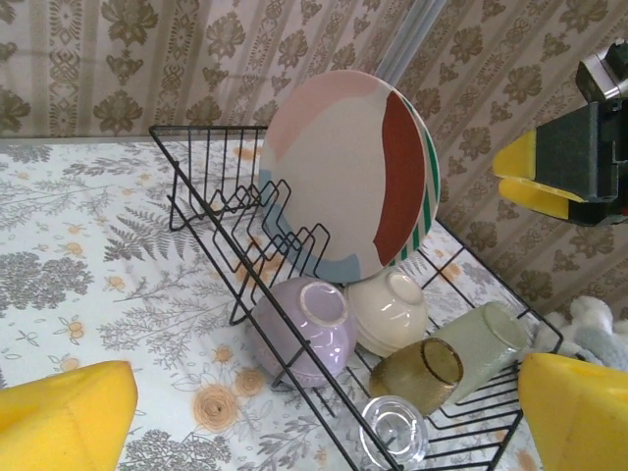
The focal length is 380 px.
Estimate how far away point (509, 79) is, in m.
0.720
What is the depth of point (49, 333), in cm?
33.0
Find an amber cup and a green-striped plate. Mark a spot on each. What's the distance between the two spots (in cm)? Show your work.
Amber cup: at (417, 373), depth ≈ 36.2 cm
Green-striped plate: at (428, 186), depth ≈ 38.3 cm
Offset in the image plane ≈ 18.1 cm
Depth offset = 38.3 - 36.2 = 2.1 cm
Straight-line distance = √(offset in the image plane² + depth offset²) = √(18.1² + 2.1²) = 18.2 cm
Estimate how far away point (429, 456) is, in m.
0.406
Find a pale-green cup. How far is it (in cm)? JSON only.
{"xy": [486, 339], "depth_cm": 38.7}
